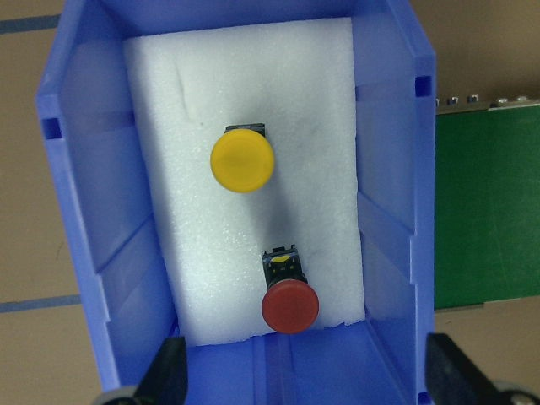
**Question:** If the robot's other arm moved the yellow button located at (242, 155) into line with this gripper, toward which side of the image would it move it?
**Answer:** Right

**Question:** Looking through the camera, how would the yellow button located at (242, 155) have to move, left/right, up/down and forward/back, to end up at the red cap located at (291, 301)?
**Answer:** Right by 0.030 m; down by 0.093 m; forward by 0.024 m

